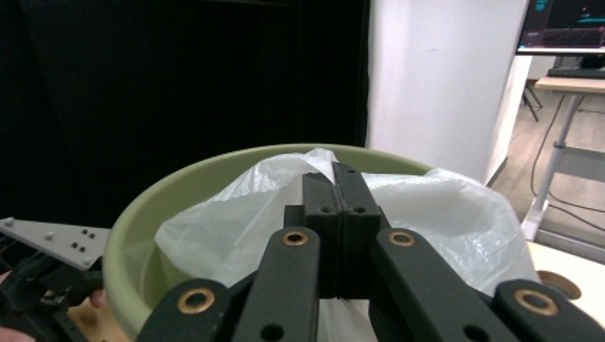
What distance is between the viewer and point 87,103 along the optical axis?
984 mm

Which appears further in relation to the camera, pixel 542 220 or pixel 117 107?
pixel 542 220

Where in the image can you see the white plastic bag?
(435, 214)

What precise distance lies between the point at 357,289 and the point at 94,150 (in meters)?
1.189

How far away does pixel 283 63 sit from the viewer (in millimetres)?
1512

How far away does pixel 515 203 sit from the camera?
174.4 centimetres

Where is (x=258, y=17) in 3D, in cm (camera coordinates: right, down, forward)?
(-18.7, -66.7, 134.7)

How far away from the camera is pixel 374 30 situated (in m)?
1.767

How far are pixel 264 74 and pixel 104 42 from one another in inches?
26.14

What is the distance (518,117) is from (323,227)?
4.193m

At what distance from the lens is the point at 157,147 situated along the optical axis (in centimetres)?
117.9

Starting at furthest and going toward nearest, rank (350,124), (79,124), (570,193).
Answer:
(570,193), (350,124), (79,124)

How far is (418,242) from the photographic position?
0.069 meters

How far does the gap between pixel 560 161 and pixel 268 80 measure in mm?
1482

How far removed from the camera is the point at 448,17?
1549 millimetres

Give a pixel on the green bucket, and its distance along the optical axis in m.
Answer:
(143,214), 0.191 m

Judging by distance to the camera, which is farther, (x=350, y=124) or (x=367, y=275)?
(x=350, y=124)

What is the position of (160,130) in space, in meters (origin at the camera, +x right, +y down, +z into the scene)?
(-0.535, -0.152, 1.171)

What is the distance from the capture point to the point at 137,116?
3.608ft
